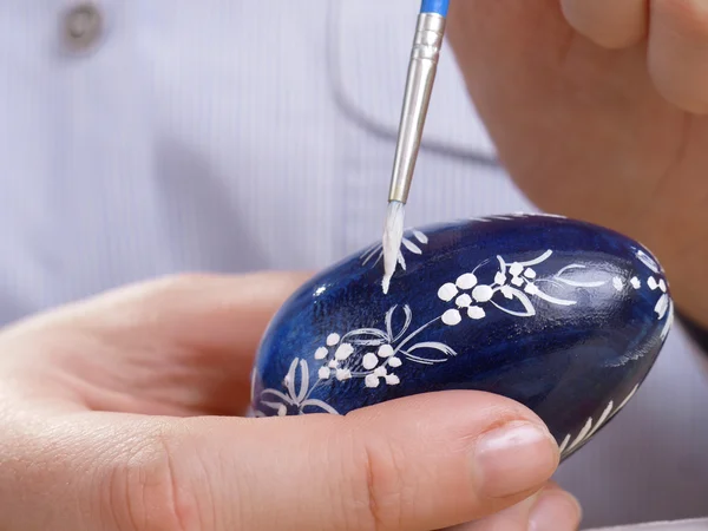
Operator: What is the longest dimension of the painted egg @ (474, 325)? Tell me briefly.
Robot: Looks like 2 inches.
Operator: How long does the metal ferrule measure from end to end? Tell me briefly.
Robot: Around 1 inch long.
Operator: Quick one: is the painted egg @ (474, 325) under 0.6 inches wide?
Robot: No
